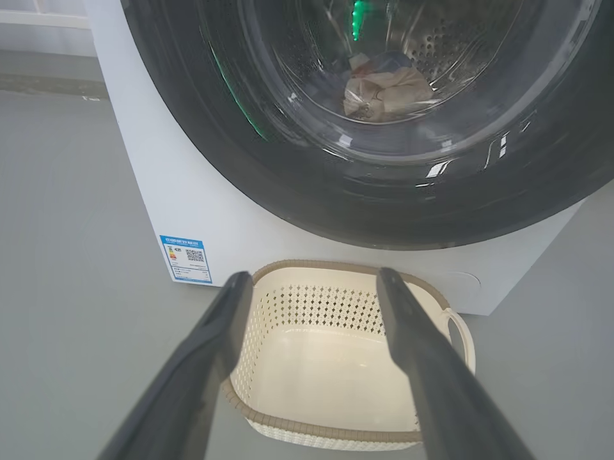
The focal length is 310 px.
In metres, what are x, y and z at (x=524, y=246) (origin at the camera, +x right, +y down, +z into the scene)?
(0.302, 0.024, 0.418)

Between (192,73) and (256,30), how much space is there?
7.4 centimetres

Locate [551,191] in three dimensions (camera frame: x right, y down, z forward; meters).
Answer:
(0.240, -0.038, 0.292)

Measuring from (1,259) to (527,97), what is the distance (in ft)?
2.790

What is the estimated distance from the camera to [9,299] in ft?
1.731

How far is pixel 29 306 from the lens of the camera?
1.712ft

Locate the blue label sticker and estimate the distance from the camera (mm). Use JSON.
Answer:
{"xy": [187, 259], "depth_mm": 509}

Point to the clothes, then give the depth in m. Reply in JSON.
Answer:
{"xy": [385, 92], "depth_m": 0.406}

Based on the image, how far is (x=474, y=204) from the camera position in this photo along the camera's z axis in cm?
32.1

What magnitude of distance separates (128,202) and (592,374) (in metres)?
0.938

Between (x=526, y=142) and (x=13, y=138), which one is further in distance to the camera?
(x=13, y=138)

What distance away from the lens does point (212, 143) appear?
1.055 ft

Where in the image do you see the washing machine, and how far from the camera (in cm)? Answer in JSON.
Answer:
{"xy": [135, 154], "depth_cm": 37.9}

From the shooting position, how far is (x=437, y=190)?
0.327 m

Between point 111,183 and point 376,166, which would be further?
point 111,183

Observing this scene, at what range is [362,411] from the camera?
0.431 metres

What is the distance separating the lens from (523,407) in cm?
43.2

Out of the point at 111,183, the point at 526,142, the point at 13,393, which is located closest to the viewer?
the point at 526,142

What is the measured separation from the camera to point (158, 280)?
22.75 inches

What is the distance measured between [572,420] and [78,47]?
1.547m
